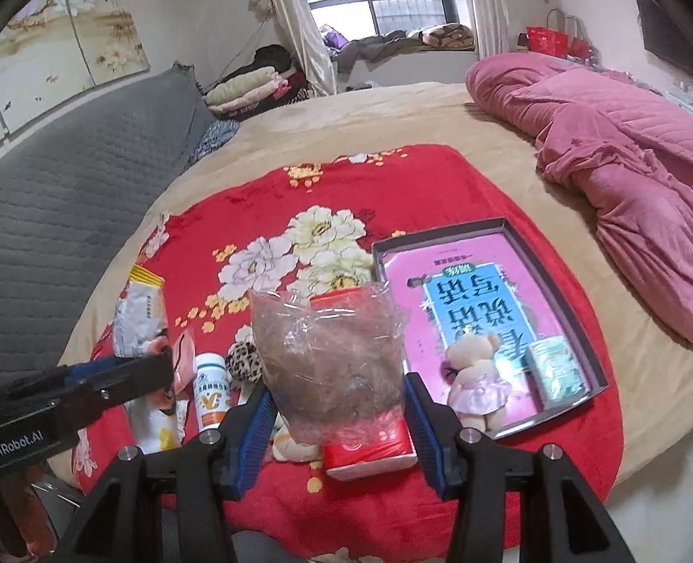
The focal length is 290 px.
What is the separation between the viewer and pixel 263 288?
0.456 metres

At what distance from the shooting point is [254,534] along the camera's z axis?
20.8 cm

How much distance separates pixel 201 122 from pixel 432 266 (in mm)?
1678

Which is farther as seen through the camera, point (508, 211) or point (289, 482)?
point (508, 211)

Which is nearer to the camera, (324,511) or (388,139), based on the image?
(324,511)

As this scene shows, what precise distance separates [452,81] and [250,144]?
2401 mm

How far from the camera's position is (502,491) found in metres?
0.049

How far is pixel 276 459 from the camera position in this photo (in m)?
0.254

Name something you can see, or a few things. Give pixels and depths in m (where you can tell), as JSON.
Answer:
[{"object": "pink quilt", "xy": [629, 172]}, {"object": "bed", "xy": [392, 115], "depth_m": 1.001}, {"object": "red pack", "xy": [368, 455], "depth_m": 0.188}, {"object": "red floral blanket", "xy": [297, 201], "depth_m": 0.617}]

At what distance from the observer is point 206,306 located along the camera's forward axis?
46.2 cm

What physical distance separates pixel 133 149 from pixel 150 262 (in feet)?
2.266

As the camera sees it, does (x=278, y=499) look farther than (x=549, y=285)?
No

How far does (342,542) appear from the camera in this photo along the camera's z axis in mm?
197

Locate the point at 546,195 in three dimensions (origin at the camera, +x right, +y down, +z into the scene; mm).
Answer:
(426, -192, 498)

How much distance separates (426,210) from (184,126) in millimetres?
1442

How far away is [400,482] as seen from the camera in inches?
8.86

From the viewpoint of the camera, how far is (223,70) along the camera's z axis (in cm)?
185.7

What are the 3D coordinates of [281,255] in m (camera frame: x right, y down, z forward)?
(-0.116, -0.048, 0.508)
